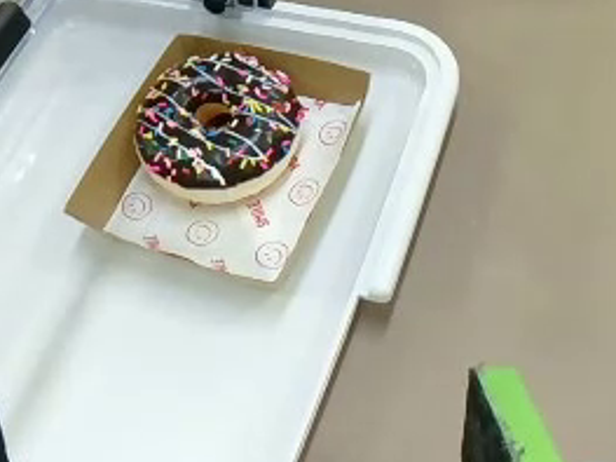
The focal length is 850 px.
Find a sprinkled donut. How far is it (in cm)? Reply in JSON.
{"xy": [218, 120], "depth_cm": 46.9}
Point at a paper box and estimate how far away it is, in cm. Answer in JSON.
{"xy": [244, 238], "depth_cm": 44.4}
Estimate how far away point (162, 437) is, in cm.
40.3
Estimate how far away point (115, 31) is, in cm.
57.0
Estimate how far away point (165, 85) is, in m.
0.491
